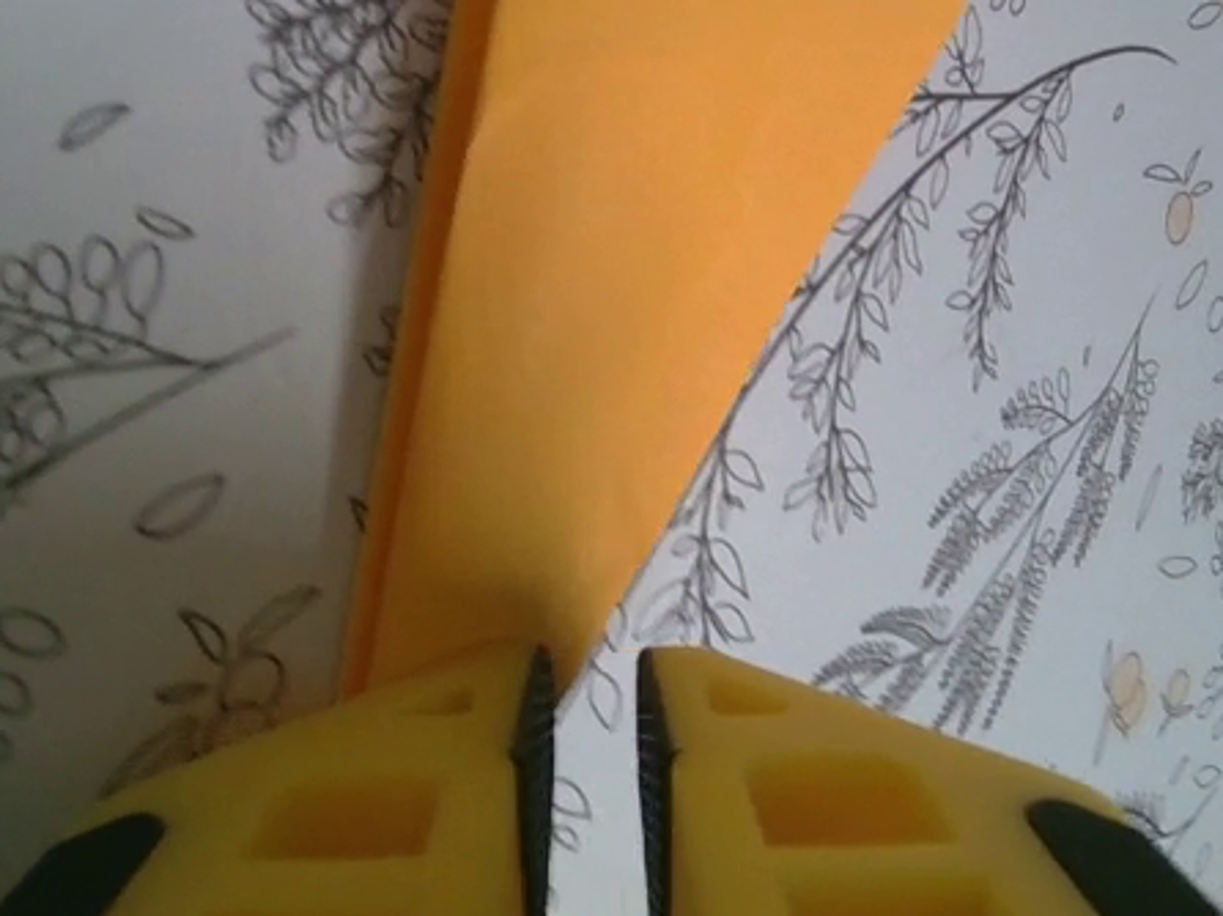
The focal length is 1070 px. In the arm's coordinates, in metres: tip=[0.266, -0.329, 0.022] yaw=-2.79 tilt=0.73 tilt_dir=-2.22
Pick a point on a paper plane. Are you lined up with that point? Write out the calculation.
Paper plane: at (703, 56)
Going straight down, the gripper lands at: (566, 677)
Gap right in the image ≈ 0.013 m
Gap up in the image ≈ 0.056 m
Image right, in the arm's axes = (cos(yaw), sin(yaw)) = (cos(-2.79), sin(-2.79)) = (-0.939, -0.344)
Image up, in the arm's axes = (-sin(yaw), cos(yaw)) = (0.344, -0.939)
Move = gap right × image right + gap up × image up = 0.013 × (-0.939, -0.344) + 0.056 × (0.344, -0.939) = (0.007, -0.057) m
Goal = tip + move = (0.266, -0.329) + (0.007, -0.057) = (0.273, -0.386) m
Length of the move = √(0.007² + (-0.057)²) = 0.057 m
Lined up (within 0.02 m)? 0.057 ≥ 0.02, so no
